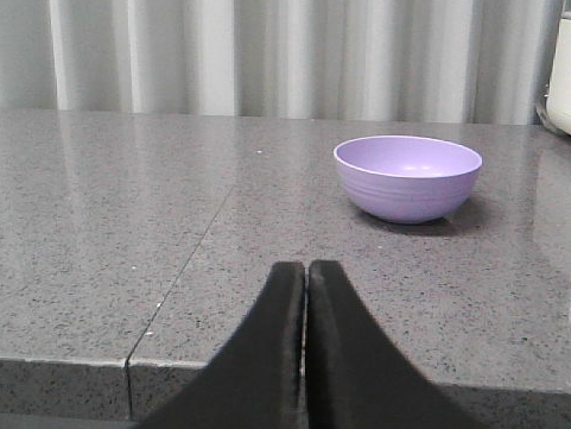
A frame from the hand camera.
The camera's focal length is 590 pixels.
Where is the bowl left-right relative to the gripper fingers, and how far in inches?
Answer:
Relative to the jaws, the side-to-side position of the bowl is 3.2 in right.
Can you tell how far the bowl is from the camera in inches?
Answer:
Along the camera's viewing axis, the bowl is 19.0 in out.
